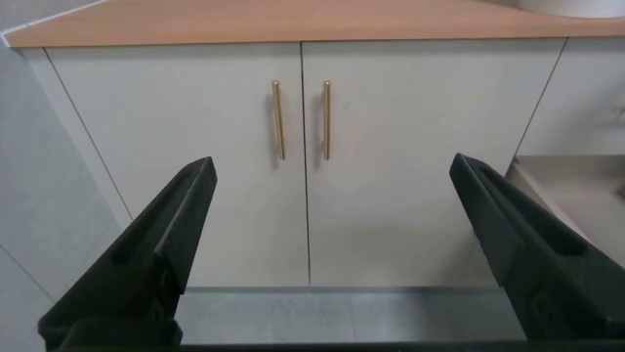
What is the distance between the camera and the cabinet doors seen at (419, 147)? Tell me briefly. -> Looks like 54.7 cm.
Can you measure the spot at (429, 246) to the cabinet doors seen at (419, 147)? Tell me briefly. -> roughly 28.2 cm
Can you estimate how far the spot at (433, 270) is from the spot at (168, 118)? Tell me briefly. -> The distance is about 66.9 cm.
